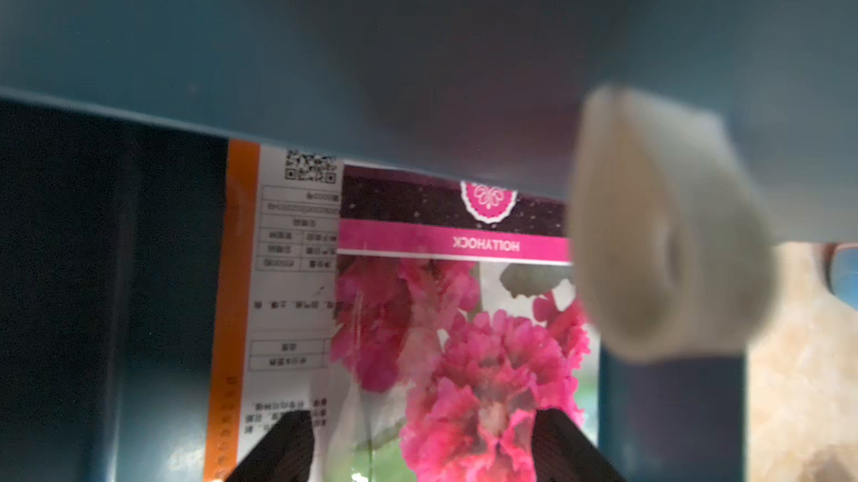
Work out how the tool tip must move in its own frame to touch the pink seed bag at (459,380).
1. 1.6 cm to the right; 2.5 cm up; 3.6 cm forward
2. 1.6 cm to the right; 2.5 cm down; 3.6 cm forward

2

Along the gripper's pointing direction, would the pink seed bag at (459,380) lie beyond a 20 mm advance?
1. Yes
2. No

1

